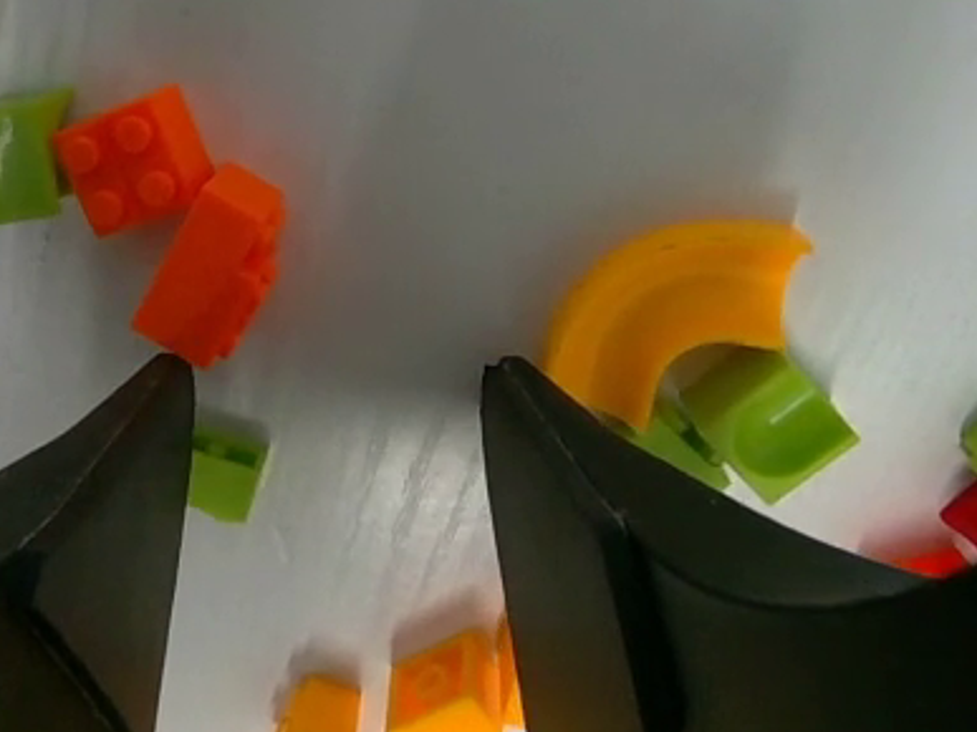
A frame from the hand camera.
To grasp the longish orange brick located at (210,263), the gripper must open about 0.016 m.
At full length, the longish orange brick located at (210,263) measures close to 0.027 m.
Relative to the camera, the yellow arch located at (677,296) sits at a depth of 0.139 m.
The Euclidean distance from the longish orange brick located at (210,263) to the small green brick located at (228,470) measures 0.037 m.
